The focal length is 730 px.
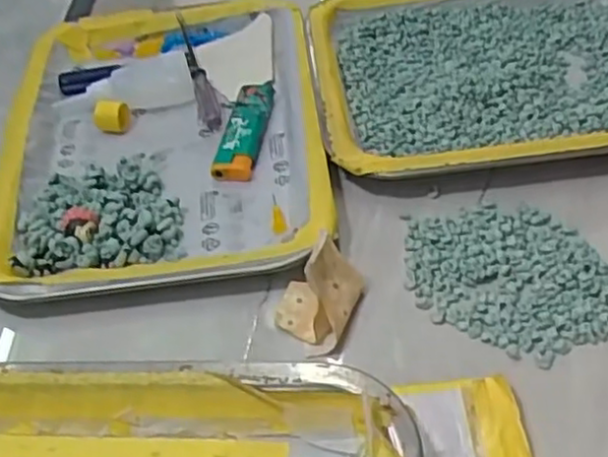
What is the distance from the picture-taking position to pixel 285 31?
519 millimetres

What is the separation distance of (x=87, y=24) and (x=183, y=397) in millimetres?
362

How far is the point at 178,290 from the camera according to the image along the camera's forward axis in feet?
1.22

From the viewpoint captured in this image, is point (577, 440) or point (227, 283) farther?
point (227, 283)

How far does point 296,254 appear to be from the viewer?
14.33 inches

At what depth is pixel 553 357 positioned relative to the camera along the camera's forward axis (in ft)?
1.08

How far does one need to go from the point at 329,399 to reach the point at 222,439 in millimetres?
49

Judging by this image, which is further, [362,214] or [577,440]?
[362,214]

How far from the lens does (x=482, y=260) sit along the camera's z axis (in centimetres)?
36.6

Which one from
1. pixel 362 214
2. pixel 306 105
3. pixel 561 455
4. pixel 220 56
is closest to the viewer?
pixel 561 455

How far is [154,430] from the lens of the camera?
1.028ft

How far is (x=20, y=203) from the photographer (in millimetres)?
421

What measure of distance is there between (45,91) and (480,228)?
0.31m

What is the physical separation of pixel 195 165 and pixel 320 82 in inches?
3.83

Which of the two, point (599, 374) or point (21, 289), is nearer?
point (599, 374)

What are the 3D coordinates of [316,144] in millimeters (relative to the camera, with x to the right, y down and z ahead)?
(7, -49, 423)

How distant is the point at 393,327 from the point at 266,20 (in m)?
0.29

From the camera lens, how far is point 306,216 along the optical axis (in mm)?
386

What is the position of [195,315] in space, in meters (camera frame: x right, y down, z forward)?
(-0.056, 0.045, 0.375)

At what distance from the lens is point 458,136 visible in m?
0.43

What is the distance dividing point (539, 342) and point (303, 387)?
0.368ft

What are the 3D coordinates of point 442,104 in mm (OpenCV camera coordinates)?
(84, -75, 442)

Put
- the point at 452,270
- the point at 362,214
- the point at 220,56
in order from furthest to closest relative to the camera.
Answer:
1. the point at 220,56
2. the point at 362,214
3. the point at 452,270
